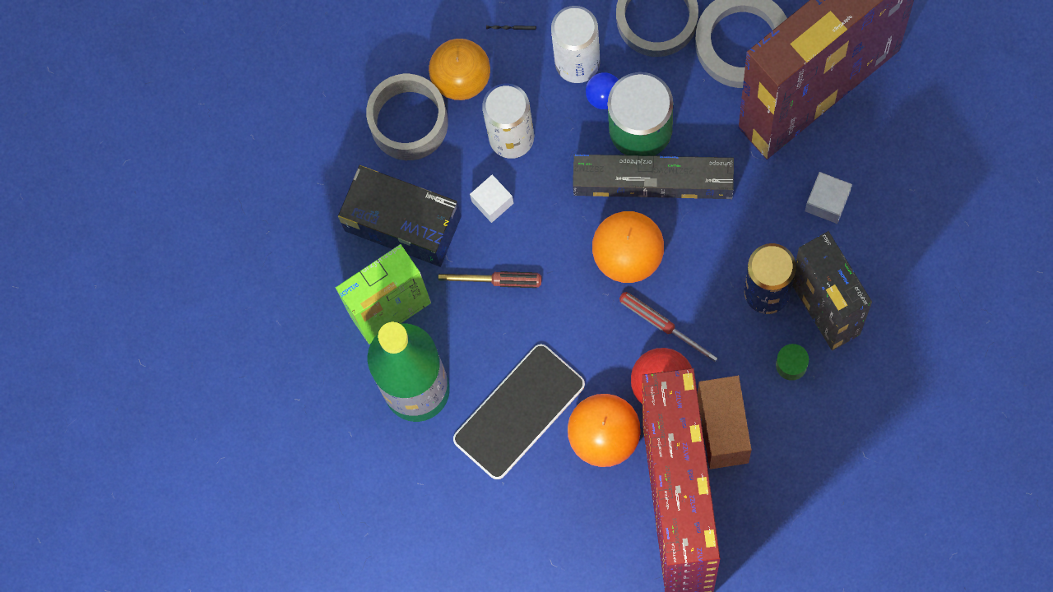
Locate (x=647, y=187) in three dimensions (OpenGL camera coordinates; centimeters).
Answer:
(13.8, 12.5, -313.2)

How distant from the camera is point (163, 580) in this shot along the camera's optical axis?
310.3cm

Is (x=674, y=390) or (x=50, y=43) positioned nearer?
(x=674, y=390)

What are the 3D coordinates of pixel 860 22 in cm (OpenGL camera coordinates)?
(35.6, 29.2, -291.8)

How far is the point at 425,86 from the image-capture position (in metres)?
3.169

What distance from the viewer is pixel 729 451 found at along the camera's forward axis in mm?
3012

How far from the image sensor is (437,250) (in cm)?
310.0

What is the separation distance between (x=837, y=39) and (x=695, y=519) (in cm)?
54.1

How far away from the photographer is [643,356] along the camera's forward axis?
3084 millimetres

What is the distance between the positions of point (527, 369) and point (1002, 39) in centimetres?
67.8

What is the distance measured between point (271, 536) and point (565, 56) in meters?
0.641

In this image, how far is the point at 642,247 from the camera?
3.088m

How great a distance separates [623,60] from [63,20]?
2.191 feet

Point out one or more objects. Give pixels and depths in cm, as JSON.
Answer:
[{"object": "box", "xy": [400, 215], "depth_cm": 310.8}, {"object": "cylinder", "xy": [792, 362], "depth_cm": 309.1}]

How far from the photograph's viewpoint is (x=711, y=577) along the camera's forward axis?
291.4cm

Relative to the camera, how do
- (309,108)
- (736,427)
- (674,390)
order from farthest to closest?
1. (309,108)
2. (736,427)
3. (674,390)

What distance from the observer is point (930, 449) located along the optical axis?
3.096m

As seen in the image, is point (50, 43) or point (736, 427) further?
point (50, 43)
